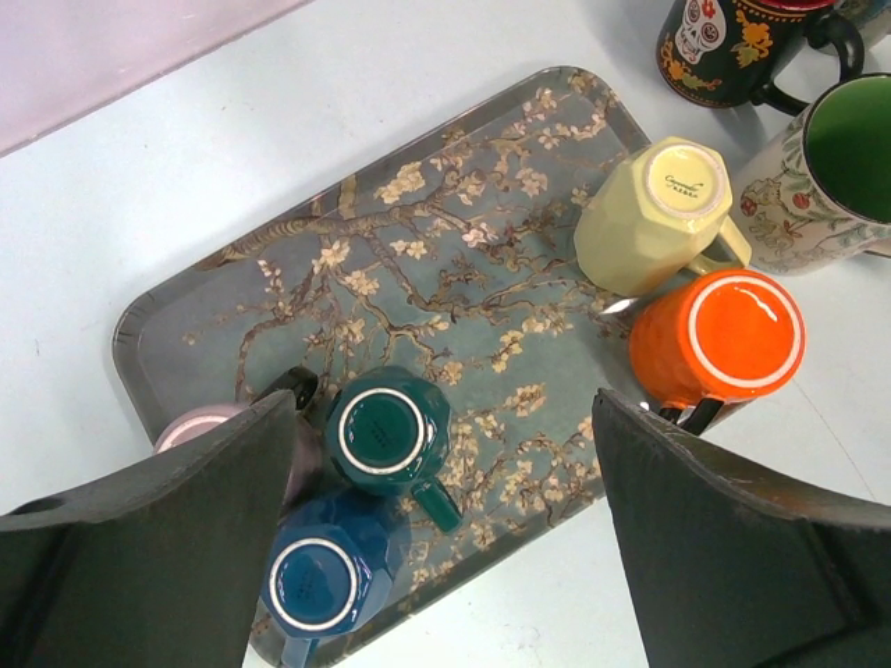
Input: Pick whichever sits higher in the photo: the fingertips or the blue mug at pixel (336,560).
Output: the fingertips
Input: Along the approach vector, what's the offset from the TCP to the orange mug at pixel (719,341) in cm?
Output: 12.8 cm
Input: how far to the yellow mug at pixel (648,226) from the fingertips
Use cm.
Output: 23.0 cm
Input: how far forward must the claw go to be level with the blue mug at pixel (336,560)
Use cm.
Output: 1.1 cm
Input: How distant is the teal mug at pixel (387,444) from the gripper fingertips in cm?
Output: 15.7 cm
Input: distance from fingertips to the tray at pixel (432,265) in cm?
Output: 29.0 cm
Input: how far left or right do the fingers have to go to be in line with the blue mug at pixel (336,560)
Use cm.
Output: left by 5.9 cm
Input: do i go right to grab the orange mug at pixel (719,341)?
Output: yes
